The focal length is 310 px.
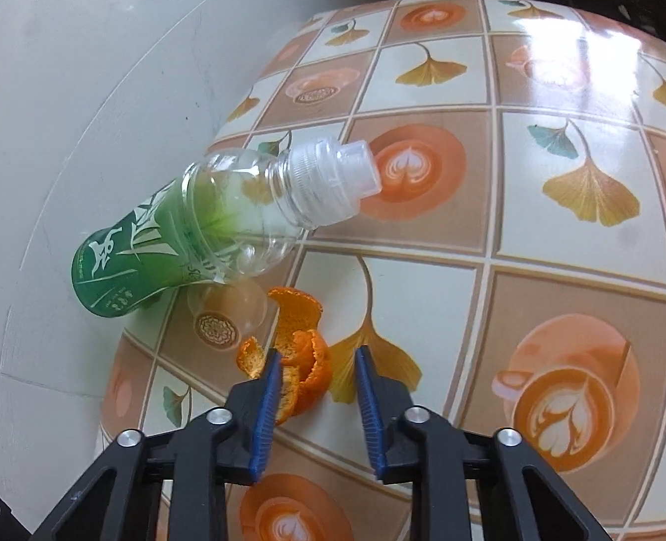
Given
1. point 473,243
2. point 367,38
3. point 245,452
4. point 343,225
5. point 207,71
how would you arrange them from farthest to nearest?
1. point 207,71
2. point 367,38
3. point 343,225
4. point 473,243
5. point 245,452

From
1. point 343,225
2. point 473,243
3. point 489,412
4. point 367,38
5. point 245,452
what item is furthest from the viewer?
point 367,38

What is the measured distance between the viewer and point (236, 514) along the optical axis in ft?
0.357

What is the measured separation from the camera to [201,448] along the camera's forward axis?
60mm

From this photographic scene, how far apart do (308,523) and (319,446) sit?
3.7cm

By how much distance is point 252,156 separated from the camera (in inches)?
4.87

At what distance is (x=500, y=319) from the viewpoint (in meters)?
0.097

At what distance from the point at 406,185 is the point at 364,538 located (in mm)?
153

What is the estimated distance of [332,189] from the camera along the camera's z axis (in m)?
0.113

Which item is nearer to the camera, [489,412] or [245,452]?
[245,452]

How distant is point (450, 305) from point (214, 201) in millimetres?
102

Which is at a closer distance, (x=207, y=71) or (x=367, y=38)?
(x=367, y=38)

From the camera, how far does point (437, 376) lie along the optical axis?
100 millimetres

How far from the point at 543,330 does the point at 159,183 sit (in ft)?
1.096

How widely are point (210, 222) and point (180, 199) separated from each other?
0.72 inches

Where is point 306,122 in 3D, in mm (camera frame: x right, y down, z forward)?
(-17, -101, 190)

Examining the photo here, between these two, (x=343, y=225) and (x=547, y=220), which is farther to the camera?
(x=343, y=225)

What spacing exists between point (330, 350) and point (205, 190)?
0.277 ft

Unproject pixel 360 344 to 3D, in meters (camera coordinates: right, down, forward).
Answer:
(0.011, 0.029, 0.118)

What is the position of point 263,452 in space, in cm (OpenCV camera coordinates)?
(-1.8, 4.8, 6.9)

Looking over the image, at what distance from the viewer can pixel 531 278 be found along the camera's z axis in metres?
0.096

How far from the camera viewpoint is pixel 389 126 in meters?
0.155

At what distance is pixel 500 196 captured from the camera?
112 mm
